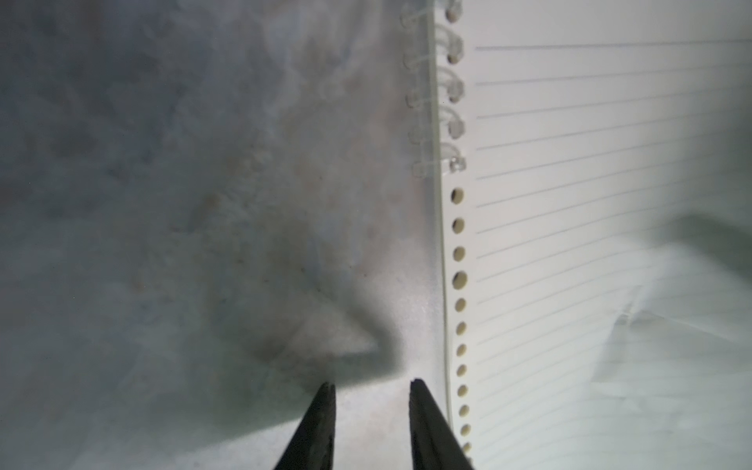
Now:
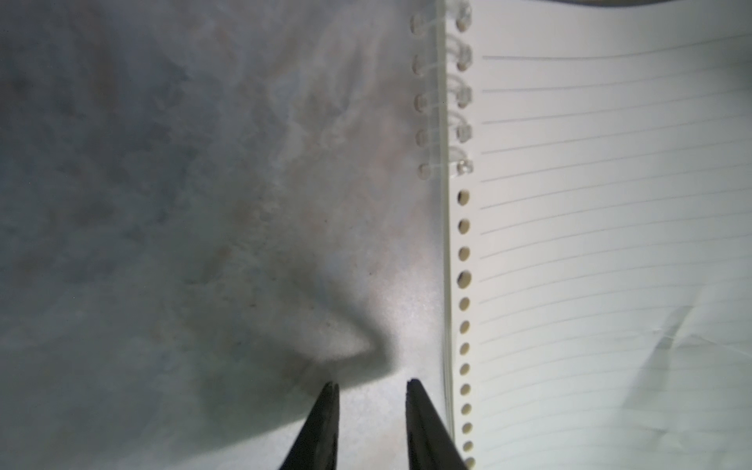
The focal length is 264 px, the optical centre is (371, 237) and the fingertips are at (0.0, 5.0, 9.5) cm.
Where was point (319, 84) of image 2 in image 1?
[319, 28]
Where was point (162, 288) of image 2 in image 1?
[144, 232]
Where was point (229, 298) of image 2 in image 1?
[215, 251]
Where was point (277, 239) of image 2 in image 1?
[268, 192]
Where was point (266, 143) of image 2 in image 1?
[260, 87]
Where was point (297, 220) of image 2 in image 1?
[290, 173]
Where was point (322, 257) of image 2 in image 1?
[315, 216]
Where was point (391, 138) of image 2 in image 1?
[391, 97]
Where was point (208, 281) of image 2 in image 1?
[194, 230]
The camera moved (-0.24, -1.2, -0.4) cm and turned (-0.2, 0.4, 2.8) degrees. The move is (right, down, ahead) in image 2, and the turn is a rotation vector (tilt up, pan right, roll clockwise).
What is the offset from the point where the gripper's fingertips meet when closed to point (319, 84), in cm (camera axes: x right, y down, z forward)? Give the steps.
Match in image 1: (319, 28)
Lens distortion: small
With the camera's turn undone = (319, 28) rotated by (0.2, -0.4, -2.8) degrees = (307, 29)
Shift in y = 29 − 84 = -55 px
Pixels from centre = 29 − 237 = -208 px
Depth = (focal length × move down − pixels from centre × move ahead) / shift = (264 × (-1.2) − (-208) × (-0.4)) / (-55) = (-316.8 − 83.2) / (-55) = -400 / (-55) = 7.3 cm
Right of the camera ≈ -1.4 cm
Down from the camera ≈ -4.0 cm
From the fingertips = (right, down, depth) − fingertips = (-1.4, -4.0, 7.3) − (0.0, 5.0, 9.5) = (-1.4, -9.0, -2.2) cm
Would the fingertips close on that exact spot? no
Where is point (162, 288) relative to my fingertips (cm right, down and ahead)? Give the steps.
Match in image 1: (144, 232)
Lens distortion: small, but non-square pixels can throw off triangulation
Estimated depth ≈ 7.6 cm
Right of the camera ≈ -6.0 cm
Down from the camera ≈ 1.3 cm
From the fingertips = (right, down, depth) − fingertips = (-6.0, 1.3, 7.6) − (0.0, 5.0, 9.5) = (-6.0, -3.7, -1.9) cm
Would the fingertips close on that exact spot? no
